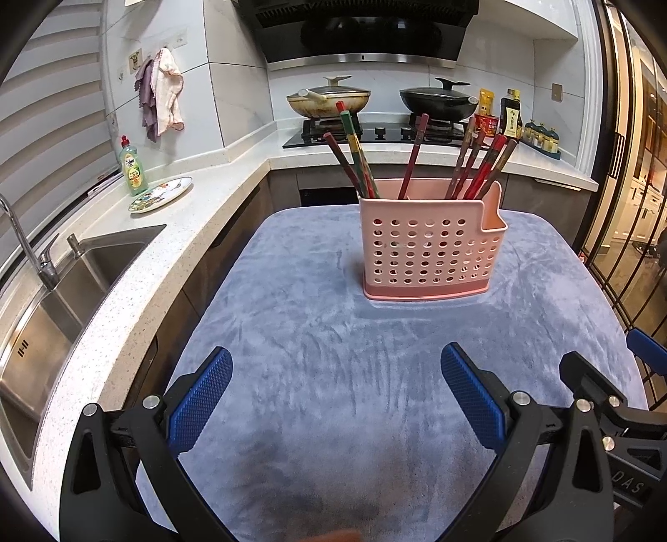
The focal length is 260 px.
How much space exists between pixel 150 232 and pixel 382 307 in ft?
1.546

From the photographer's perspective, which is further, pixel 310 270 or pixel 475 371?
pixel 310 270

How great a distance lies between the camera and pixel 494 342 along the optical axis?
26.1 cm

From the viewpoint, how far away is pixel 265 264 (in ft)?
1.397

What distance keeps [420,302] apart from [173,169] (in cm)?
89.4

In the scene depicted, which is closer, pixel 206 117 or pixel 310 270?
pixel 310 270

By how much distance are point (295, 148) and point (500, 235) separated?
709 millimetres

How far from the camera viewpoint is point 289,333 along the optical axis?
1.024ft

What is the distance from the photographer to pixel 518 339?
0.256 metres

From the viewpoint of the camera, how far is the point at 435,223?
0.257m

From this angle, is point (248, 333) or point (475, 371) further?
point (248, 333)

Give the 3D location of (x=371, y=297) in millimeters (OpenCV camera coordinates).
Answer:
(50, 37, 344)

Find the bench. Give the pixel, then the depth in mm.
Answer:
(291, 333), 312 mm

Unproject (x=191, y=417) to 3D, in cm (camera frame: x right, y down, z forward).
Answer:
(-4.9, 5.0, 6.6)

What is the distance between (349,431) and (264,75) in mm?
1361

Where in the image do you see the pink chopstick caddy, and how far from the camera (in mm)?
(429, 246), 279 mm

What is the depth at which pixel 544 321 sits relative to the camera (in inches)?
10.44

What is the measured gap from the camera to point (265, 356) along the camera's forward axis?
288mm

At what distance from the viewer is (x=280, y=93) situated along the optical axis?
3.434ft
